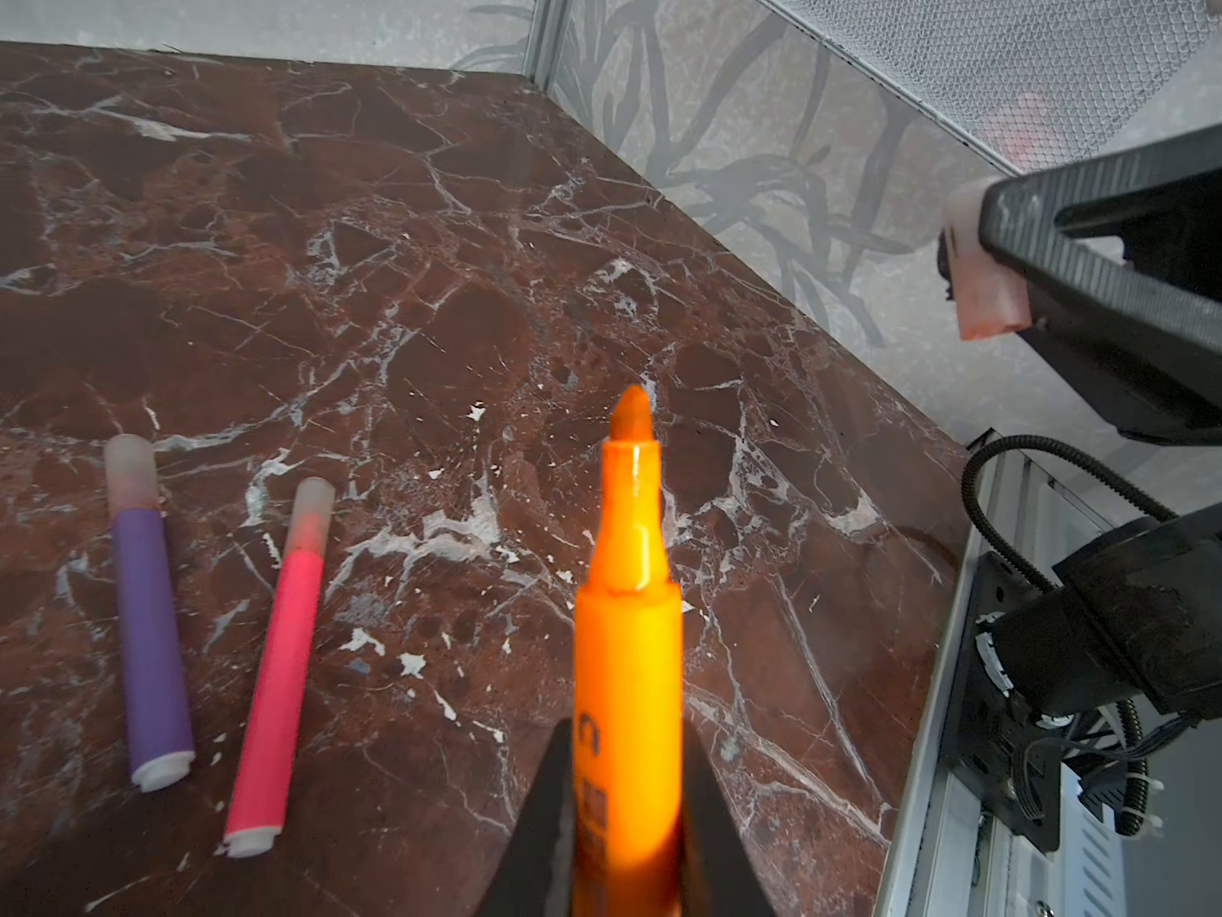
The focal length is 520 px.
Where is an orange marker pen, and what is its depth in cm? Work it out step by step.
Position in the image: (628, 600)
Edge pixels: (574, 651), (682, 652)
Size in the image = sqrt((682 - 574)**2 + (652 - 651)**2) = 108 px
Real size ~ 1.4 cm
Depth = focal length * real size / size in the image = 520 * 1.4 / 108 = 6.7 cm
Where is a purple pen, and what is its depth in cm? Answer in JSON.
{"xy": [160, 737], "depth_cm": 16.6}
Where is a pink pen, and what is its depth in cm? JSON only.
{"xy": [262, 781], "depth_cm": 17.0}
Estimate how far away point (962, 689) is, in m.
0.32
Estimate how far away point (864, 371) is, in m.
0.55
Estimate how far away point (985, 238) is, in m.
0.12
